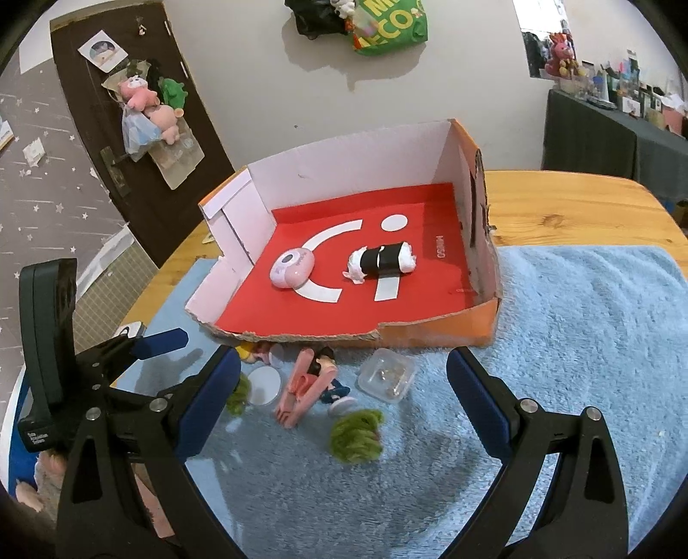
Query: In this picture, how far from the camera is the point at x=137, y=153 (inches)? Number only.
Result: 32.8
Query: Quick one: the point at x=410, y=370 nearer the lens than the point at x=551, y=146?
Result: Yep
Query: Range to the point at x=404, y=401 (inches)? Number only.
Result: 6.3
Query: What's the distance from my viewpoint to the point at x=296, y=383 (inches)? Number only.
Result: 6.9
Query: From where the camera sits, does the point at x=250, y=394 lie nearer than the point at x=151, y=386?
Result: Yep
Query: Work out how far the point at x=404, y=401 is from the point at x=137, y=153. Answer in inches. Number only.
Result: 52.6
